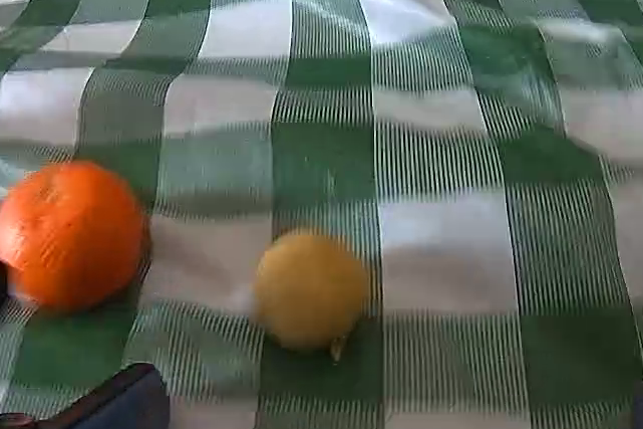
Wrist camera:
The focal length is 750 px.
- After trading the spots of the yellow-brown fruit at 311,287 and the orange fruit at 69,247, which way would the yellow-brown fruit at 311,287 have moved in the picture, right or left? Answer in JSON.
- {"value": "left"}
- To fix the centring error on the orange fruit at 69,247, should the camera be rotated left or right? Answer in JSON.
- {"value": "left"}
